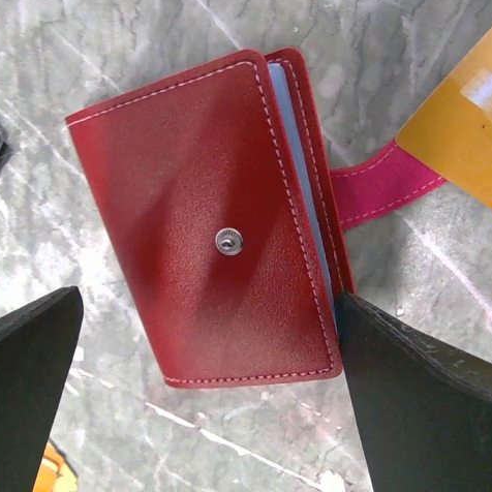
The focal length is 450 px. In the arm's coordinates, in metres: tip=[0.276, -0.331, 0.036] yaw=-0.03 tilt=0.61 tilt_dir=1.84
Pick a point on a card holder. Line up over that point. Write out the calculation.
Card holder: at (209, 181)
Where the gripper would land: (207, 298)
Offset right in the picture ~ 0.003 m
Offset up in the picture ~ 0.040 m
Picture right, in the arm's axes = (cos(yaw), sin(yaw)) = (cos(-0.03), sin(-0.03)) = (1.000, -0.030)
Picture up, in the arm's axes = (-sin(yaw), cos(yaw)) = (0.030, 1.000)
Move = offset right * picture right + offset up * picture up = 0.003 * (1.000, -0.030) + 0.040 * (0.030, 1.000) = (0.004, 0.040) m
Target = tip + move = (0.276, -0.331) + (0.004, 0.040) = (0.280, -0.291) m
Length of the move = sqrt(0.004**2 + 0.040**2) = 0.040 m
Lined up already (within 0.02 m)? 0.040 >= 0.02, so no
